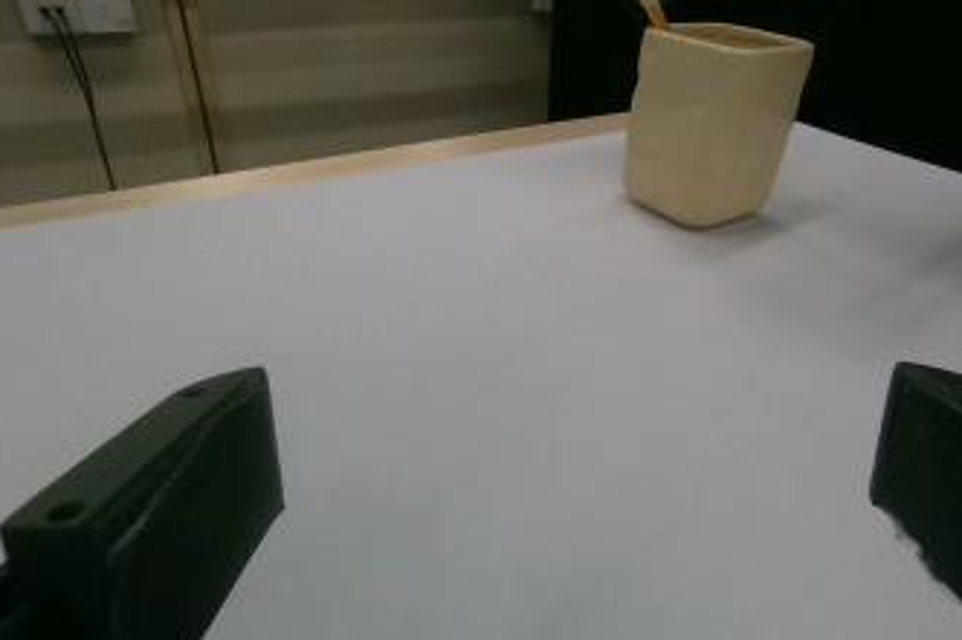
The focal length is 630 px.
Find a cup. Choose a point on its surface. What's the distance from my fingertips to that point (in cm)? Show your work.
Where the fingertips would meet: at (567, 390), depth ≈ 11.4 cm
Cup: at (722, 70), depth ≈ 35.1 cm
Ahead = object depth - fingertip depth = 35.1 - 11.4 = 23.7 cm
Right of the fingertips ≈ 10.8 cm
Down from the fingertips ≈ -16.3 cm
Distance = √(ahead² + right² + down²) = √(23.7² + 10.8² + (-16.3)²) = 30.7 cm
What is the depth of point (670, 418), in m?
0.259
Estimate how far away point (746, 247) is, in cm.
39.4
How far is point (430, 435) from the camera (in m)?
0.241
